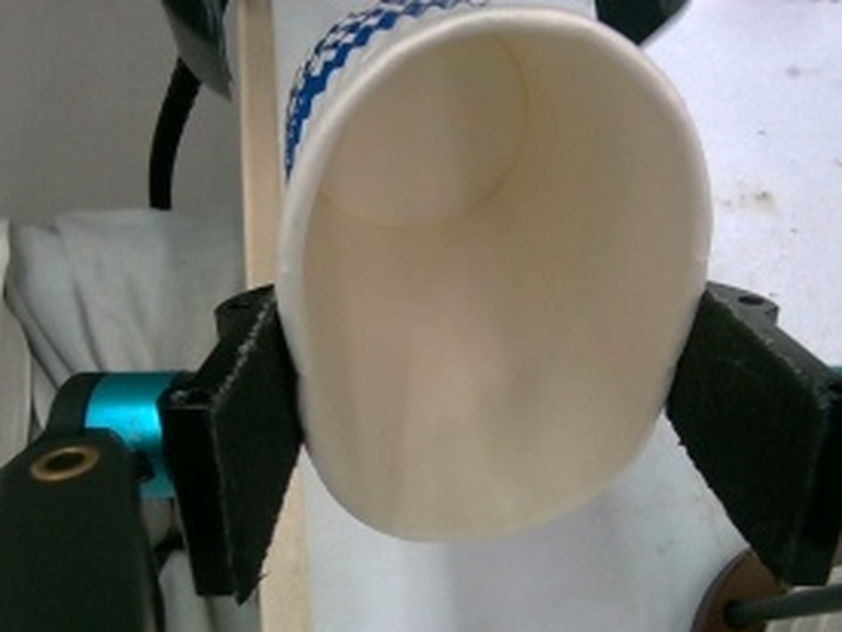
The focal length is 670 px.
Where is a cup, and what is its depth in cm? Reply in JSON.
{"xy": [495, 221], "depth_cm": 16.7}
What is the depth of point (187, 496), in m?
0.076
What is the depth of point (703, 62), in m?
0.325
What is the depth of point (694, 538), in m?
0.229
